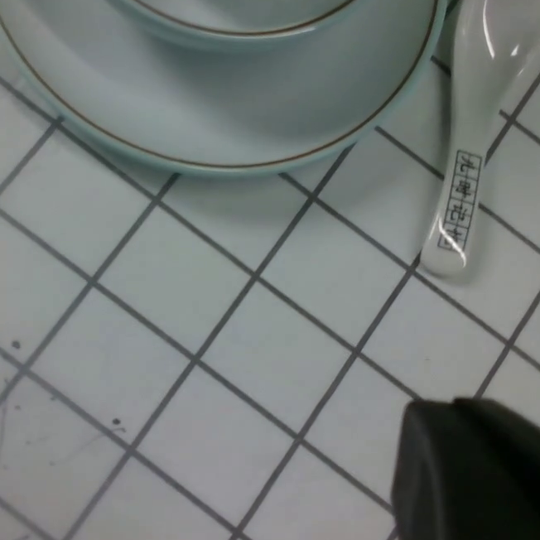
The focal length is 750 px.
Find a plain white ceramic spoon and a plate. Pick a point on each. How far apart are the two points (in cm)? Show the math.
Plain white ceramic spoon: pixel (509, 2), depth: about 29.6 cm
Plate: pixel (208, 113), depth: about 28.4 cm
Offset across the image: about 12.7 cm
Depth offset = 29.6 - 28.4 = 1.2 cm
Straight-line distance = sqrt(offset across the image^2 + depth offset^2) = sqrt(12.7^2 + 1.2^2) = 12.8 cm
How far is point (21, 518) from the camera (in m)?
0.26
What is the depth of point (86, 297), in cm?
27.5
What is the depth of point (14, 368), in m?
0.27
